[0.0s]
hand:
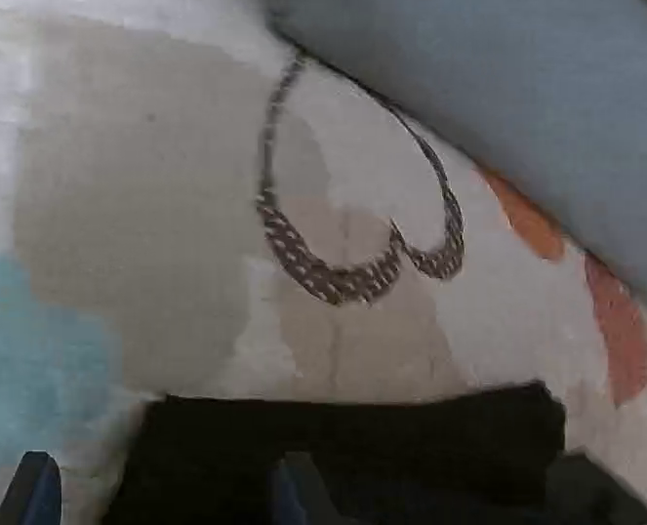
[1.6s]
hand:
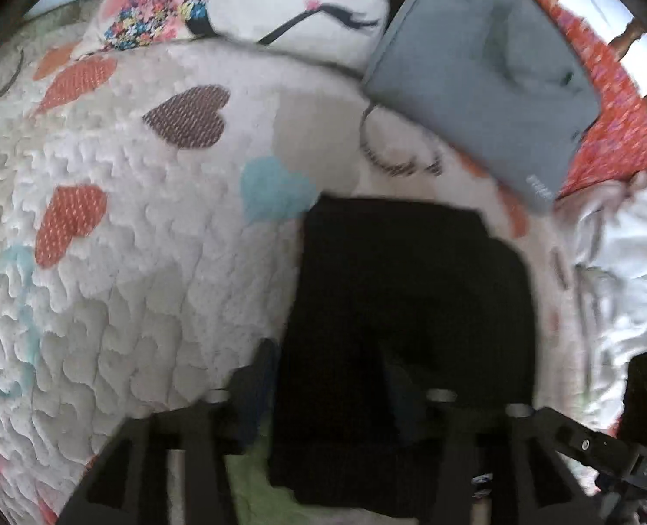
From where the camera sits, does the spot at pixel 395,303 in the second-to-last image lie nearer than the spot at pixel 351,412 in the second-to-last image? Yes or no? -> no
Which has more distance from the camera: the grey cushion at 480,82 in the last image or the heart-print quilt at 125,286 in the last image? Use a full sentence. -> When the heart-print quilt at 125,286 in the last image and the grey cushion at 480,82 in the last image are compared by camera distance, the farther is the grey cushion.
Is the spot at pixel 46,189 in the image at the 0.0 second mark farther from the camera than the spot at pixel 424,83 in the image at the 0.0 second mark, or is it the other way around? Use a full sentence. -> Given the spot at pixel 46,189 in the image at the 0.0 second mark and the spot at pixel 424,83 in the image at the 0.0 second mark, the farther one from the lens is the spot at pixel 424,83 in the image at the 0.0 second mark.
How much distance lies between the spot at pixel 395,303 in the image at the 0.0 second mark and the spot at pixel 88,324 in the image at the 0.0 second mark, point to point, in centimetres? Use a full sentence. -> The distance of the spot at pixel 395,303 in the image at the 0.0 second mark from the spot at pixel 88,324 in the image at the 0.0 second mark is about 10.8 cm.
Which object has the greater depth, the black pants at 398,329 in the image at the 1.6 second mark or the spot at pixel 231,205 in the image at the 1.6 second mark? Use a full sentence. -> Comparing the spot at pixel 231,205 in the image at the 1.6 second mark and the black pants at 398,329 in the image at the 1.6 second mark, the more distant object is the spot at pixel 231,205 in the image at the 1.6 second mark.
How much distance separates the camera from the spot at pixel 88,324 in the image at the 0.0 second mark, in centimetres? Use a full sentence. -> The range from the camera to the spot at pixel 88,324 in the image at the 0.0 second mark is 14.5 cm.
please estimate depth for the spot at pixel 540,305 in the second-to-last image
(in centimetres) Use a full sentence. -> From the lens, the spot at pixel 540,305 in the second-to-last image is about 27.9 cm away.
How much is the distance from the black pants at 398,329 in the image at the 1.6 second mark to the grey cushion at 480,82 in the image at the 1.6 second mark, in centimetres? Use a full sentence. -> The Euclidean distance from the black pants at 398,329 in the image at the 1.6 second mark to the grey cushion at 480,82 in the image at the 1.6 second mark measures 31.7 cm.
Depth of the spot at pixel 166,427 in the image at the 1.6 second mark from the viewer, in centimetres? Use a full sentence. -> The z-distance from the camera to the spot at pixel 166,427 in the image at the 1.6 second mark is 6.1 cm.
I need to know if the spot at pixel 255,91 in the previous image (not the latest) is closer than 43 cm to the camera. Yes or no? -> yes
